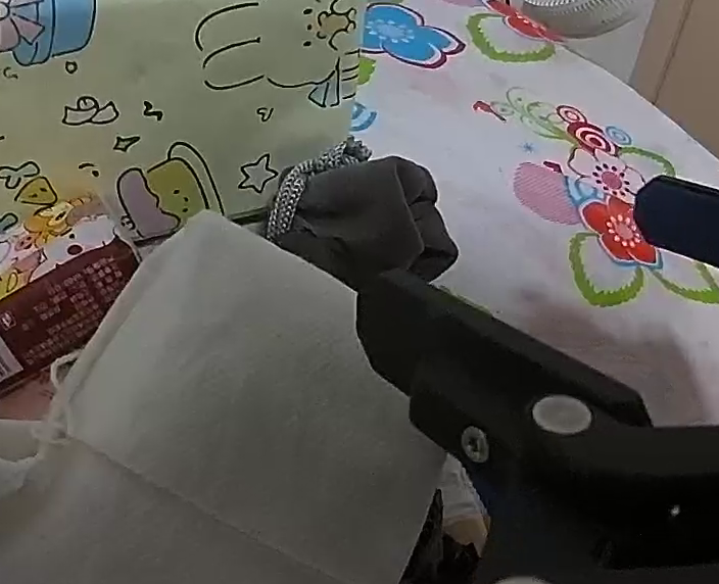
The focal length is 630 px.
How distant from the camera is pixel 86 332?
138 millimetres

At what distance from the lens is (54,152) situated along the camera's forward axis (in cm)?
15.8

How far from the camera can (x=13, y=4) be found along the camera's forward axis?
0.121 metres

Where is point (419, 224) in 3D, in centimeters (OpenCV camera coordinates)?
(1.7, -1.8, 17.4)

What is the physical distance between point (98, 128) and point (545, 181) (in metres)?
0.192

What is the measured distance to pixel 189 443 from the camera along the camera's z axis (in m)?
0.095

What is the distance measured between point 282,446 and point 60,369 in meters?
0.069

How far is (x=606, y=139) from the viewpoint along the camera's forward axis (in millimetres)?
305

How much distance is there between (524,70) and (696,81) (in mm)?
1031

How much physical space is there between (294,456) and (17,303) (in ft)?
0.251

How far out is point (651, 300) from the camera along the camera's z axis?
0.232 meters

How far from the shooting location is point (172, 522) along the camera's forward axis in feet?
0.290

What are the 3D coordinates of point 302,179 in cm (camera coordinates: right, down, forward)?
(-1.7, -3.4, 19.0)

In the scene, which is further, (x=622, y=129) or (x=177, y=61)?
(x=622, y=129)

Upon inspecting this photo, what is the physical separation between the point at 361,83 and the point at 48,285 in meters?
0.210

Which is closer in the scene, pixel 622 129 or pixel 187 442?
pixel 187 442

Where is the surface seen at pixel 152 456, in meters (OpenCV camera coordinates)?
(-0.031, 0.026, 0.091)

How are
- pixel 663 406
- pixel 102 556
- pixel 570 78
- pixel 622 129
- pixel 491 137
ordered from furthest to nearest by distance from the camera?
pixel 570 78 → pixel 622 129 → pixel 491 137 → pixel 663 406 → pixel 102 556

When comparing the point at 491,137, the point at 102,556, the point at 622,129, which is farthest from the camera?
the point at 622,129

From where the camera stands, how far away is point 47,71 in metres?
0.139

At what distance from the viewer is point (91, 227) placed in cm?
13.9

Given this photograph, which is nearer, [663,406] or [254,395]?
[254,395]

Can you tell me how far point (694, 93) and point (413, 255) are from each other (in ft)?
4.072
